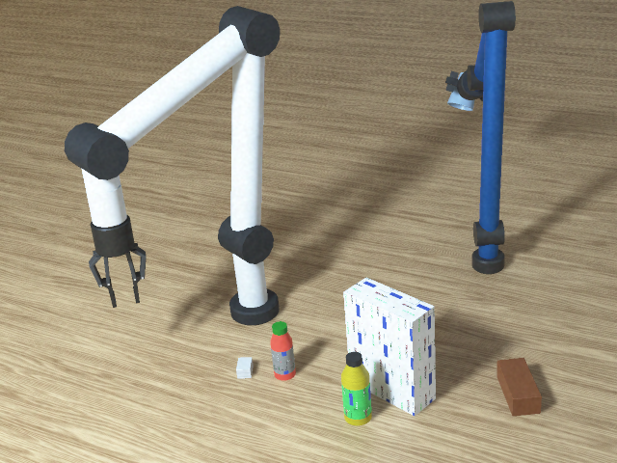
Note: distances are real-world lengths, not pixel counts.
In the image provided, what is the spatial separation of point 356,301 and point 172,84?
0.533 m

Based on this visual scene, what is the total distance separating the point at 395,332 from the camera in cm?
164.4

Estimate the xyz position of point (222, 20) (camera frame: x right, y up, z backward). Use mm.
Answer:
(-171, 417, -1784)

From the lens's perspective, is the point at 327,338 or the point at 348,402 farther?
the point at 327,338

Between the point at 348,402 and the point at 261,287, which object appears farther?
the point at 261,287

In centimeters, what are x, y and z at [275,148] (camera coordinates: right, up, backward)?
(-10.6, 26.5, -286.5)

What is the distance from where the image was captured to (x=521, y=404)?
1.670 m

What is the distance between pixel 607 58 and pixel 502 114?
163.2 centimetres

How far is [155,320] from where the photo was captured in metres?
2.059

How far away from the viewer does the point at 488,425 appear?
1.666m

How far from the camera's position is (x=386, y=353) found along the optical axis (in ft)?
5.541

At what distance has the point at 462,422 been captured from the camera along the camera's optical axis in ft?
5.516

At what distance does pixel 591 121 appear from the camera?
9.354ft

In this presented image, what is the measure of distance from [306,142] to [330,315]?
0.988m

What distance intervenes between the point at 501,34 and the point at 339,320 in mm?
700

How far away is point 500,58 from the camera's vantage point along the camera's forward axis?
6.046 feet

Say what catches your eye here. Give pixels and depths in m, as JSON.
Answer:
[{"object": "block", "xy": [244, 367], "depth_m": 1.841}]

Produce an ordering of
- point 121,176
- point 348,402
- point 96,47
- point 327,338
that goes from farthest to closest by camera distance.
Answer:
1. point 96,47
2. point 121,176
3. point 327,338
4. point 348,402
